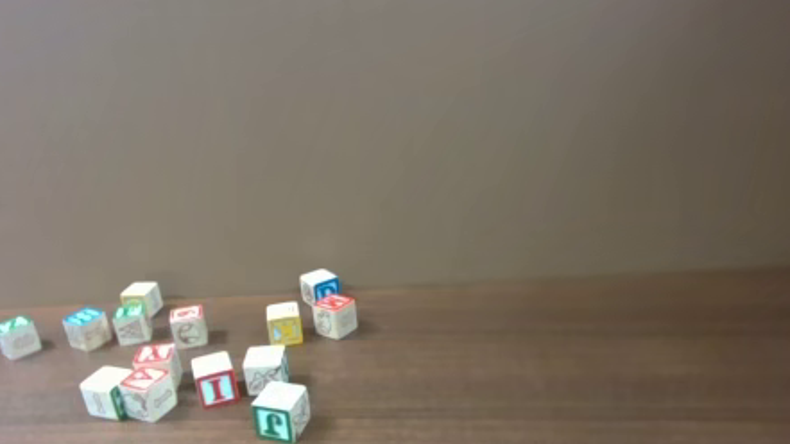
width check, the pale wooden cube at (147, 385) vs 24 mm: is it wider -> Yes.
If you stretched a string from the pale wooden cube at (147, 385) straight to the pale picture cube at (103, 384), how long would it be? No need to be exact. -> 4 cm.
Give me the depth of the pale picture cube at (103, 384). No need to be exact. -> 45 cm.
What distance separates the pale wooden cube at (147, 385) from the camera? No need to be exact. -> 44 cm.
